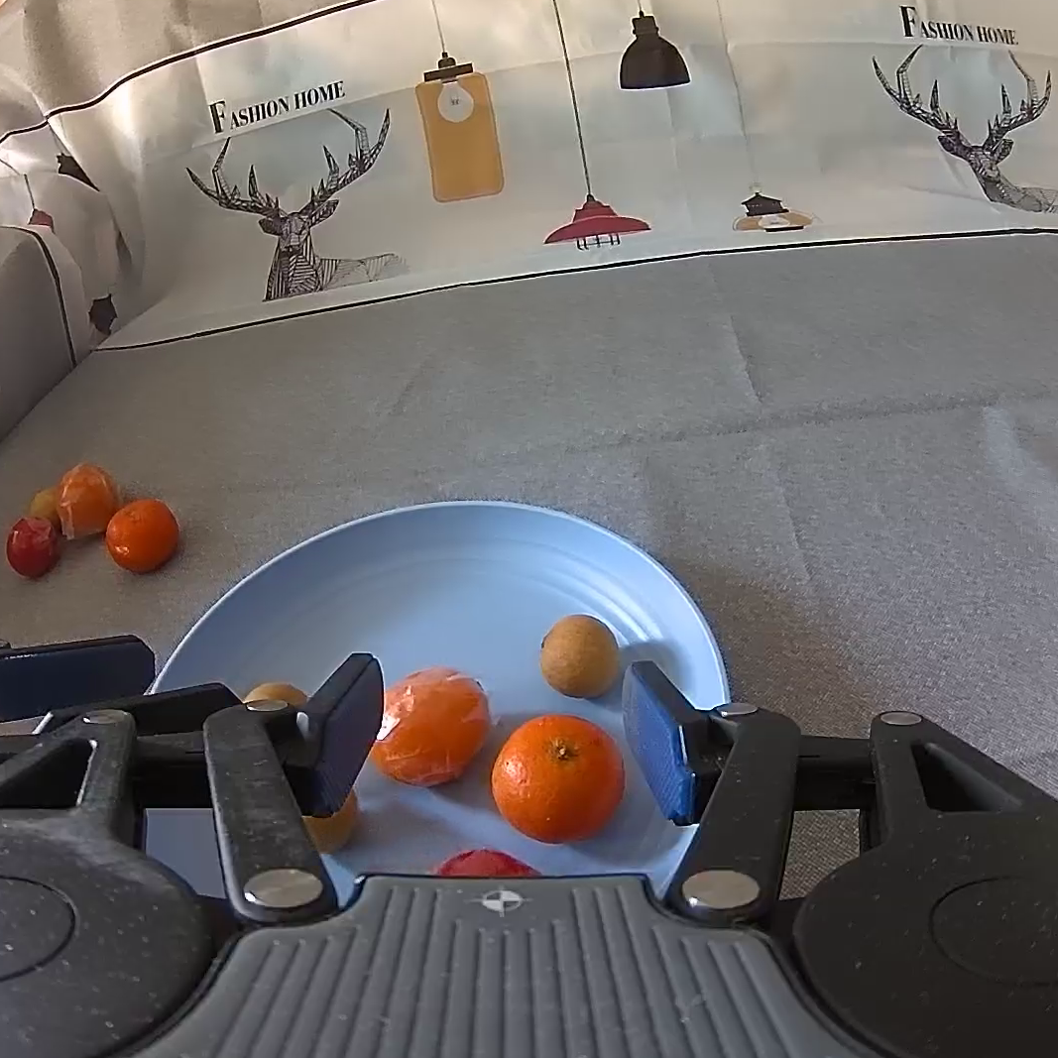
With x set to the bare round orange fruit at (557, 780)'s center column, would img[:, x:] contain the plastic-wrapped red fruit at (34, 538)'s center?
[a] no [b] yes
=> [a] no
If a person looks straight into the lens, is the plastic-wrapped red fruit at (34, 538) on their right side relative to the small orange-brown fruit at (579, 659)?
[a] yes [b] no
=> [a] yes
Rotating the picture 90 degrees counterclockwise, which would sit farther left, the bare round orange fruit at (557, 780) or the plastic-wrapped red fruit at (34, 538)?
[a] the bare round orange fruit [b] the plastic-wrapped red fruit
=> [b] the plastic-wrapped red fruit
